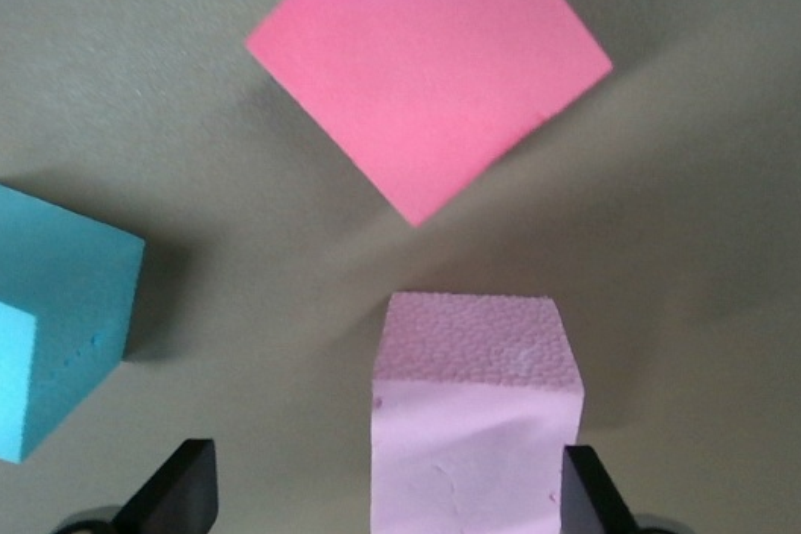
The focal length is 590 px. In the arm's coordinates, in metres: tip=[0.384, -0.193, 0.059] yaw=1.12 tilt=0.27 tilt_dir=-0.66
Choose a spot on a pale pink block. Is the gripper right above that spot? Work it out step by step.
Pale pink block: at (469, 445)
Spot straight below the gripper: (393, 451)
Error right in the image ≈ 0.022 m
Error up in the image ≈ 0.002 m
Image right, in the arm's axes = (cos(yaw), sin(yaw)) = (cos(1.12), sin(1.12)) = (0.436, 0.900)
Image up, in the arm's axes = (-sin(yaw), cos(yaw)) = (-0.900, 0.436)
Move = error right * image right + error up * image up = 0.022 * (0.436, 0.900) + 0.002 * (-0.900, 0.436) = (0.008, 0.021) m
Target = tip + move = (0.384, -0.193) + (0.008, 0.021) = (0.392, -0.172) m
Length of the move = sqrt(0.008^2 + 0.021^2) = 0.022 m
Lined up (within 0.02 m)? 0.022 >= 0.02, so no
